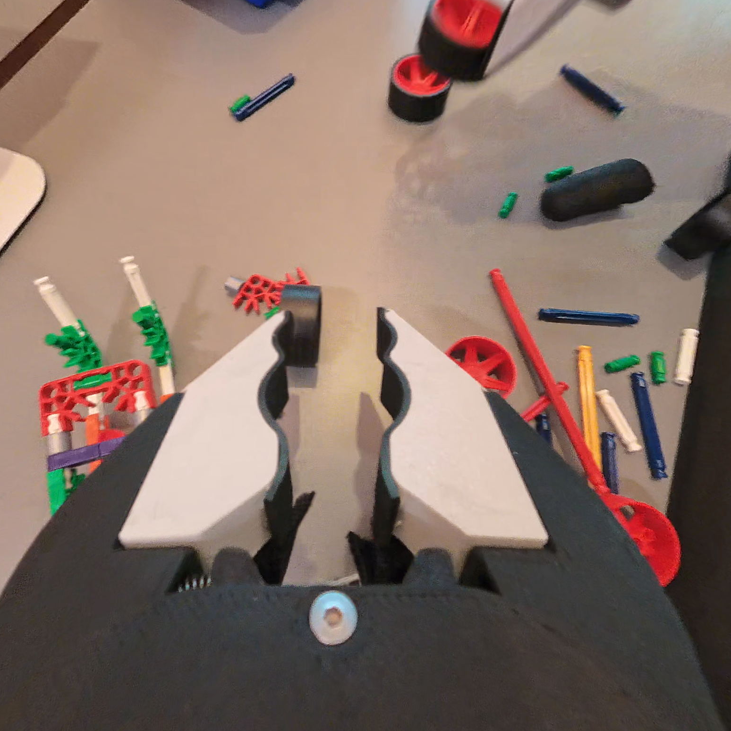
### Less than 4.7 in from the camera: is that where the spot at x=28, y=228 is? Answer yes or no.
no

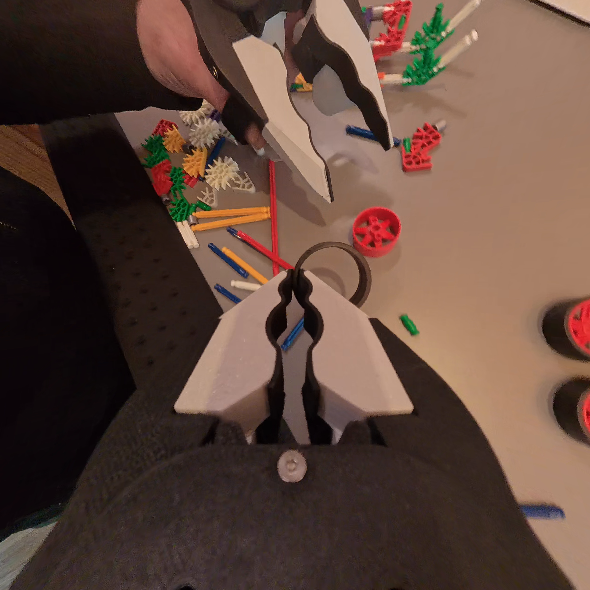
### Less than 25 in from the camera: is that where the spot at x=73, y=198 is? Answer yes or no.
yes

